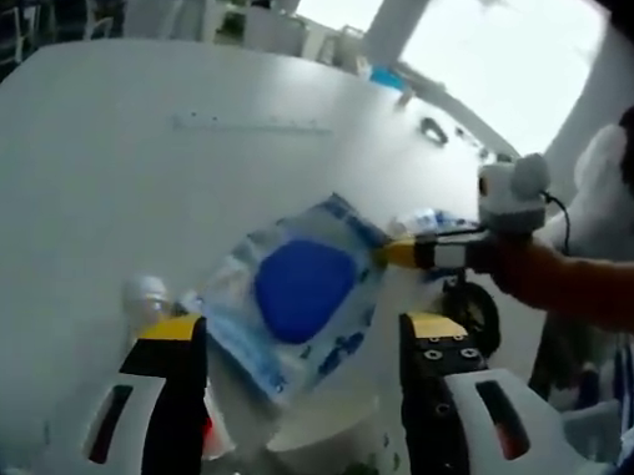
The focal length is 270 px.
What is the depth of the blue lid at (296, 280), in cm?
23.9
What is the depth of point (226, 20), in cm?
349.4
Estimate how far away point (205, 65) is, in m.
0.56
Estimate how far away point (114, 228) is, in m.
0.20
